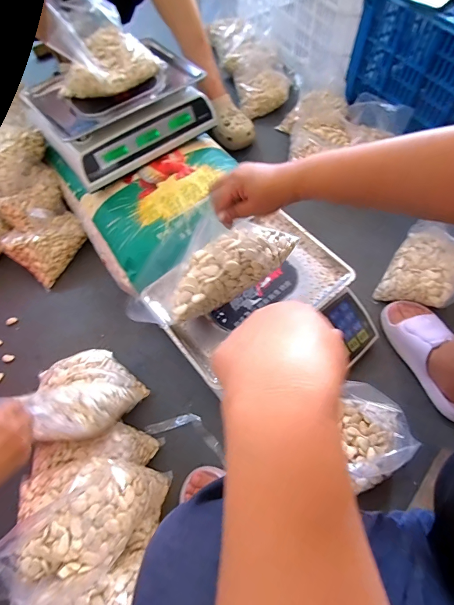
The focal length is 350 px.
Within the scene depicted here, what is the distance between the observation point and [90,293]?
2.612ft

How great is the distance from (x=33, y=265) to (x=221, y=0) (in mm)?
1067

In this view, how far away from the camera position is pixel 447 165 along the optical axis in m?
0.31

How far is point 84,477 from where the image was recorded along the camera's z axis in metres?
0.50

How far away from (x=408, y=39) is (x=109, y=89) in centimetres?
66.8

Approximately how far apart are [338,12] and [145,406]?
106.0 centimetres

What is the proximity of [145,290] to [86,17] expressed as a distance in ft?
1.88

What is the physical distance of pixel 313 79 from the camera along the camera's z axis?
1007mm

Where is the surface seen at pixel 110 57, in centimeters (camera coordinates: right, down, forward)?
(-23.4, -49.3, 69.9)

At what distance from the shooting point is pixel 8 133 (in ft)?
2.60

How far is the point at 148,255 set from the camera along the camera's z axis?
69.5 cm

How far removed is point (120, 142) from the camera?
0.70 m

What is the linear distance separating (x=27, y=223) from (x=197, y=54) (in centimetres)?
63.0

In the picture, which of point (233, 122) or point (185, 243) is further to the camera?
point (233, 122)

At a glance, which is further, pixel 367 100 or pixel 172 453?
pixel 367 100

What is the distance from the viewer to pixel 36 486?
529 millimetres

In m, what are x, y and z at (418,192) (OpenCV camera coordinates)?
(0.187, -0.107, 0.338)

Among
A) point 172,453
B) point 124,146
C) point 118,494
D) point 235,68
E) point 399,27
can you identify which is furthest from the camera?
point 235,68

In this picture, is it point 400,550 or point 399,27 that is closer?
point 400,550

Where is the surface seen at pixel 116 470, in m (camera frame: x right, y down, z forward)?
(-0.158, 0.242, 0.498)

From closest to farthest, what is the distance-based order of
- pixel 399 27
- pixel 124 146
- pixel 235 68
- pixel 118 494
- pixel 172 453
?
pixel 118 494, pixel 172 453, pixel 124 146, pixel 399 27, pixel 235 68

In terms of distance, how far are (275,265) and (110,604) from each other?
482 millimetres

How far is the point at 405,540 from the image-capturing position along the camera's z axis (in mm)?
280
